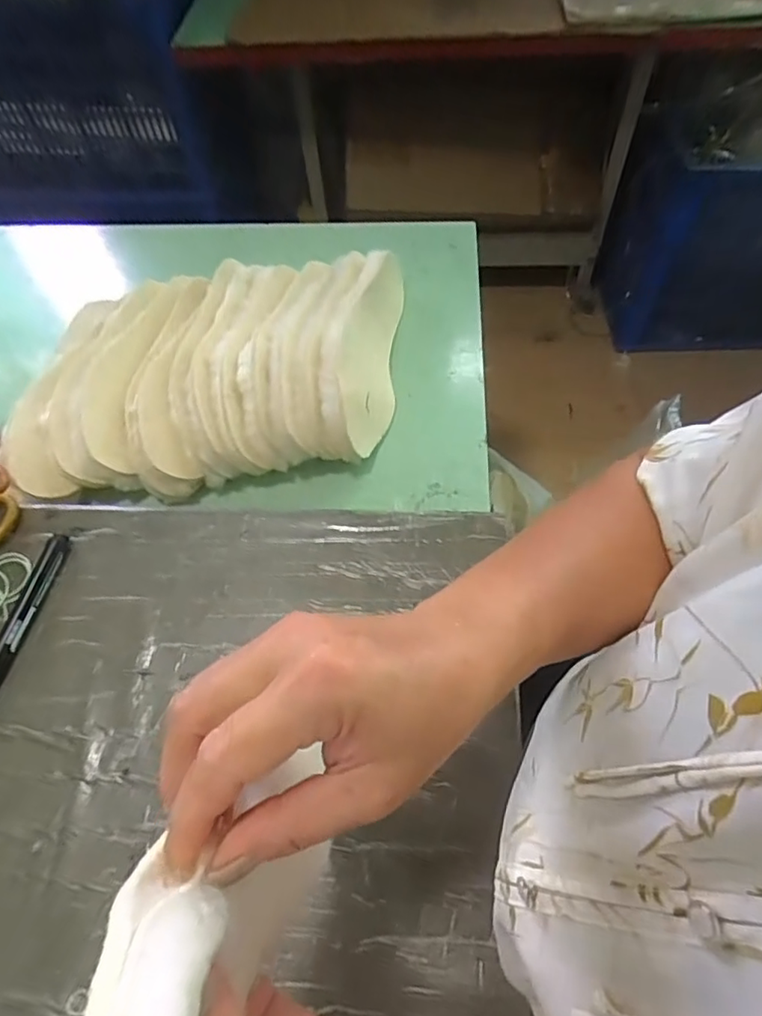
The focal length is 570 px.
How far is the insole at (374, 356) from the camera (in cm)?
61.3
